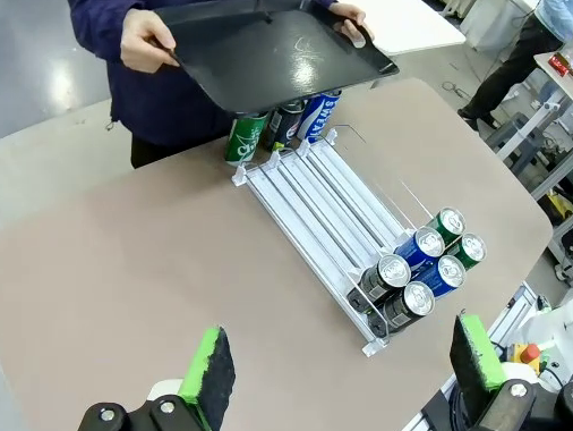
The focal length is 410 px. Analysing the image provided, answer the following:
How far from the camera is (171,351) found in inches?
21.07

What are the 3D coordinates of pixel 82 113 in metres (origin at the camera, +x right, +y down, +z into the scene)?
(-0.997, -0.488, 1.790)

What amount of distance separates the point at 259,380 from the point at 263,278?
159 millimetres

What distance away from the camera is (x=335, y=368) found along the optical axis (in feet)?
1.944

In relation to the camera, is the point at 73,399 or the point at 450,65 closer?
the point at 73,399

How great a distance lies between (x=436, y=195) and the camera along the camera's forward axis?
85.9 cm

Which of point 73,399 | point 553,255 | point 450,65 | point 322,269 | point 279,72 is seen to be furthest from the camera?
point 450,65

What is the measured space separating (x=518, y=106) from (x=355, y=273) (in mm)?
3137

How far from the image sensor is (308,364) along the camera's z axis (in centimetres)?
58.3

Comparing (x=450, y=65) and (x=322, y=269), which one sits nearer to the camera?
(x=322, y=269)

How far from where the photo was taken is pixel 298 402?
54.9 centimetres

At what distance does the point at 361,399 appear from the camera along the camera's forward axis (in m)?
0.576

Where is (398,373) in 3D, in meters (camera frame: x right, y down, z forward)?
(0.178, 0.256, 0.614)

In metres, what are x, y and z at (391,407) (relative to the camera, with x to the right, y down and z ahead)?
(0.160, 0.301, 0.580)

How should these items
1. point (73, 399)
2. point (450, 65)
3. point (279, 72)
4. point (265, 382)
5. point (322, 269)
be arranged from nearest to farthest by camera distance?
point (73, 399)
point (265, 382)
point (279, 72)
point (322, 269)
point (450, 65)

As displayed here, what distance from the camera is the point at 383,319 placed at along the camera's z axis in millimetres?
590

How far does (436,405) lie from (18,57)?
98.54 inches

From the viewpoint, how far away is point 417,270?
614mm

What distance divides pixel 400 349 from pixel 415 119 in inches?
23.55

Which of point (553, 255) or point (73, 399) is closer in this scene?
point (73, 399)

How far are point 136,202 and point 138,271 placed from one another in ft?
0.396

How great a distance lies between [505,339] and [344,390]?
55.5 cm

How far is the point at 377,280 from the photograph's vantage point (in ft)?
1.869
